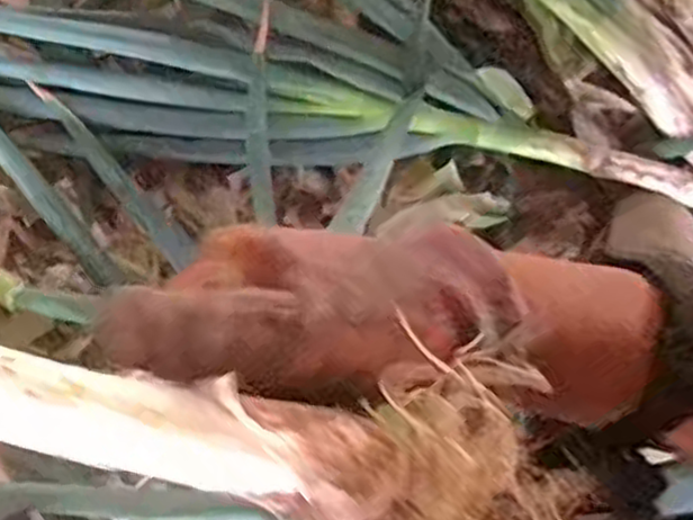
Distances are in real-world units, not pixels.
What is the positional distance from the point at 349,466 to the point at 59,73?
64.6cm

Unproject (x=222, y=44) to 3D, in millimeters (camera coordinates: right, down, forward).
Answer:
(-118, -202, 763)

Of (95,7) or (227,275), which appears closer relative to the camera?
(227,275)

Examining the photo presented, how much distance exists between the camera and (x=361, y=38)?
782 millimetres

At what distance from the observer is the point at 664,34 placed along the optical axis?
825 mm

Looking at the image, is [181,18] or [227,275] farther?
[181,18]

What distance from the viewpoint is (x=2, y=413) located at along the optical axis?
0.189 meters

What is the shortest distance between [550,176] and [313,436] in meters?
0.672

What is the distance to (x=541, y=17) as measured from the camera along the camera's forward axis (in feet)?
2.741

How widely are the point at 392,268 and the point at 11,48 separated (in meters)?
0.639

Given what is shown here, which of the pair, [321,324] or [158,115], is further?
[158,115]

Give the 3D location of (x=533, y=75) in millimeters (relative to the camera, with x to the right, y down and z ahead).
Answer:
(173, -182, 880)

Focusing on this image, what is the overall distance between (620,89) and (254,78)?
13.21 inches

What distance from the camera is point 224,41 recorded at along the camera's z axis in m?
0.763

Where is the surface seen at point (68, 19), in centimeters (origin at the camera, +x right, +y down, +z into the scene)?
(-27.5, -24.0, 77.6)

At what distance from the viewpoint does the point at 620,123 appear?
0.862m

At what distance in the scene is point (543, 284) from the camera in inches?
11.50

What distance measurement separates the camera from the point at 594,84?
84.5 centimetres

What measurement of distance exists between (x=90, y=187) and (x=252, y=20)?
8.50 inches

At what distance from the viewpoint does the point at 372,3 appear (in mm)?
788

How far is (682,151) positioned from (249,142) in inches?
15.21
